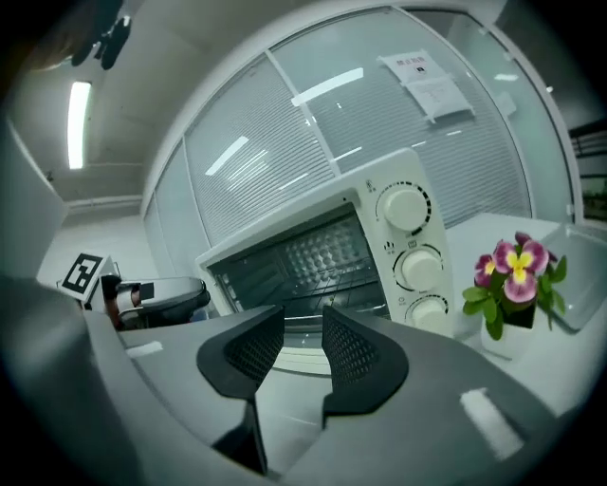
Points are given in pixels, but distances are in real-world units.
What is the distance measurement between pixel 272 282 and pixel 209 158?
3.548 ft

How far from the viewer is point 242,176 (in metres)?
0.806

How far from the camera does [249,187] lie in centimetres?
80.1

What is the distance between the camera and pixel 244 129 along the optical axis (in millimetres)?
742

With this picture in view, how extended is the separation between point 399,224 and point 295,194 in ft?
2.138

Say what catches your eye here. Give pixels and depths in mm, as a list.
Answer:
- rack [322,261]: 424 mm

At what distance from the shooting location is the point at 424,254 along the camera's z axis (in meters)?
0.107

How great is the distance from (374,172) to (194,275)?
1.713m

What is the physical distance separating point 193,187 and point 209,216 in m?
0.354

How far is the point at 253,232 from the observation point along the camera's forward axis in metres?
0.184

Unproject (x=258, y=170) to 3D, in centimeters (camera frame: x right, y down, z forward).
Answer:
(-26.3, -39.6, 75.8)

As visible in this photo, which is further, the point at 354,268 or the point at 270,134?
the point at 270,134

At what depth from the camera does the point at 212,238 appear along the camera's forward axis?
101.7 centimetres

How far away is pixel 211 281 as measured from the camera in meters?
0.271

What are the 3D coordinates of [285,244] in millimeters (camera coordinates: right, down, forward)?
(-62, 17, 459)

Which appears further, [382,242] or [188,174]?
[188,174]

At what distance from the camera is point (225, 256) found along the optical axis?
23.3 cm

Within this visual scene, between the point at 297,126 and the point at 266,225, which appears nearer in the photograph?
the point at 266,225
